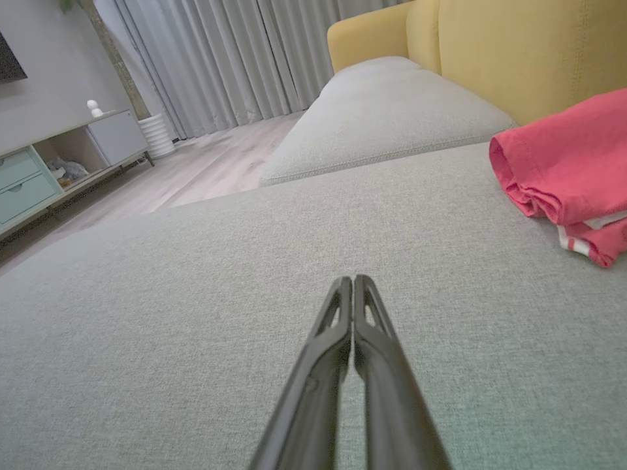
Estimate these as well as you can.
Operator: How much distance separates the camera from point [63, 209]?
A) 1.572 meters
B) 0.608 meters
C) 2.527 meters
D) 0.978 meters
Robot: C
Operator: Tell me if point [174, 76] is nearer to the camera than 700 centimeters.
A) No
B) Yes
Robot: B
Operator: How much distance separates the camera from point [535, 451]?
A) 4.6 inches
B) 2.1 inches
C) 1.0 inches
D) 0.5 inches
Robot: A
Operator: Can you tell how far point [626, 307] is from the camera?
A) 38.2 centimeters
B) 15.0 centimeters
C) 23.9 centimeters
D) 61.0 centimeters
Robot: B
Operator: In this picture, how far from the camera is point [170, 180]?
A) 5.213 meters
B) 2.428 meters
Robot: B
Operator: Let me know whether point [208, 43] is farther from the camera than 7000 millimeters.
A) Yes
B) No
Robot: B
